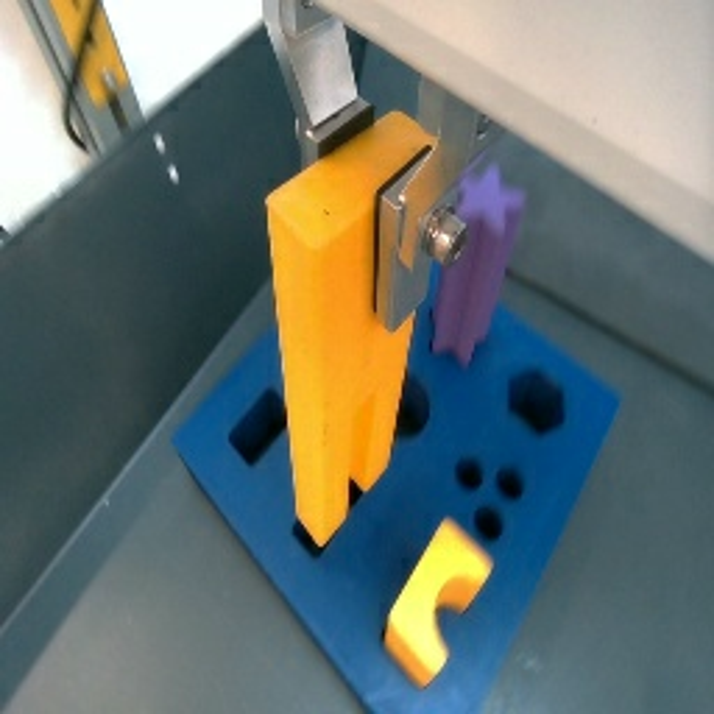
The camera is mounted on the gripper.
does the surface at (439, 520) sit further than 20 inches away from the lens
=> No
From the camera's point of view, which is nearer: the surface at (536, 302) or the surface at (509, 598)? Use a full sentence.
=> Of the surface at (536, 302) and the surface at (509, 598), the camera is closer to the surface at (509, 598).
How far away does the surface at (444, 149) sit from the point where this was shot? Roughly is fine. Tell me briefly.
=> The depth at the surface at (444, 149) is 4 inches.
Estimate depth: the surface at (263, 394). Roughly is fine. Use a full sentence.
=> The range from the camera to the surface at (263, 394) is 13 inches.
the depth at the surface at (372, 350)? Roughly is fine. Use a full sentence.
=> Measured from the camera, the surface at (372, 350) is 6 inches away.
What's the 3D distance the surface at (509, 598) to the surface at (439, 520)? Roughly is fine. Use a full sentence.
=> The distance of the surface at (509, 598) from the surface at (439, 520) is about 2 inches.
